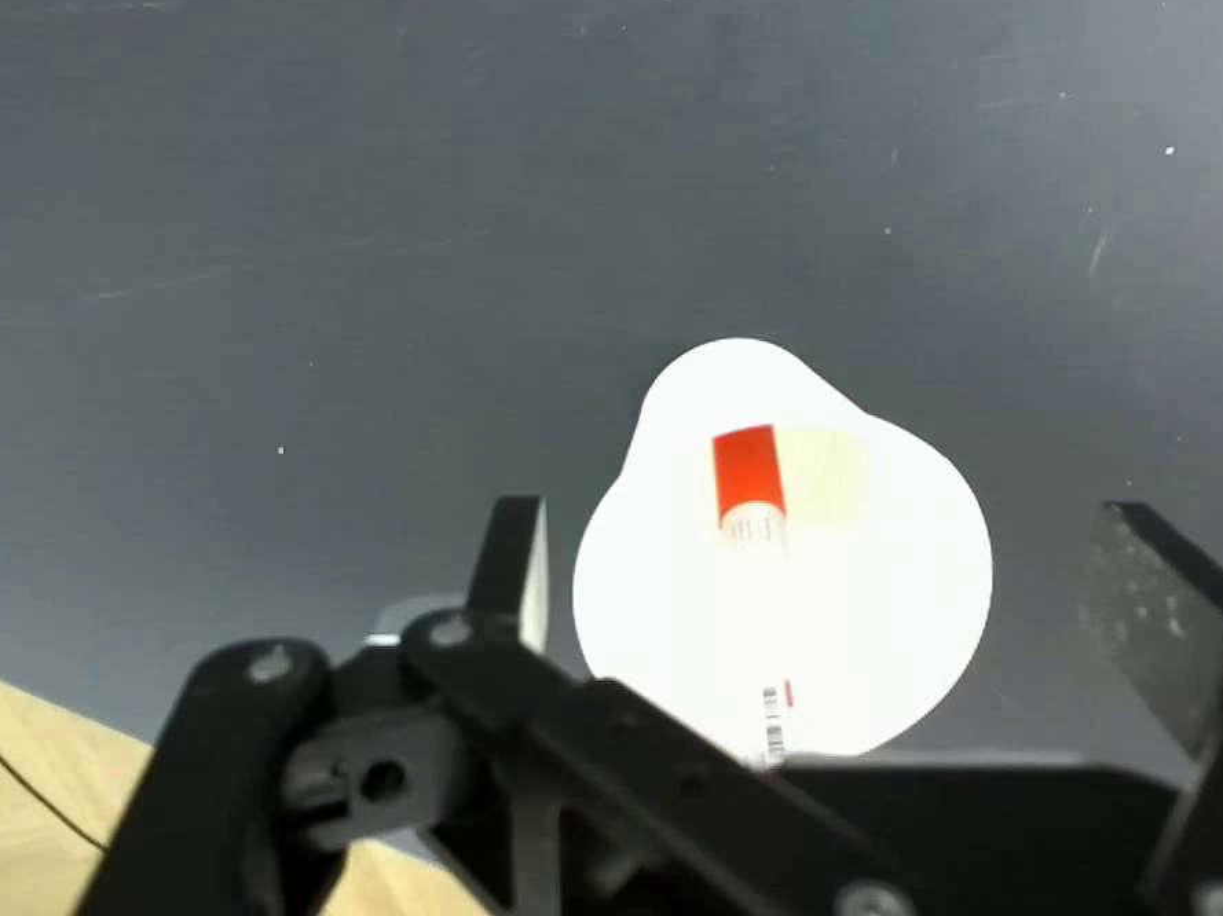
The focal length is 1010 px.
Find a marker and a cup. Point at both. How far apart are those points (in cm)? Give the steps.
Marker: at (750, 468), depth ≈ 27.1 cm
Cup: at (890, 601), depth ≈ 24.9 cm
Gap in the image plane ≈ 4.5 cm
Depth gap = 27.1 - 24.9 = 2.2 cm
Total distance = √(gap in the image plane² + depth gap²) = √(4.5² + 2.2²) = 5.0 cm
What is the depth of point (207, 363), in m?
0.31
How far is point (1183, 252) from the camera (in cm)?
30.1
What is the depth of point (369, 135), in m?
0.29
